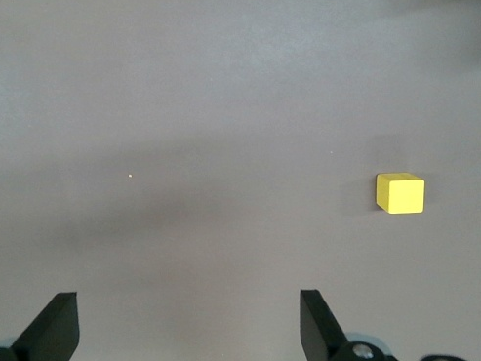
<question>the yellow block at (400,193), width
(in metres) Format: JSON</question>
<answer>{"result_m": 0.067}</answer>
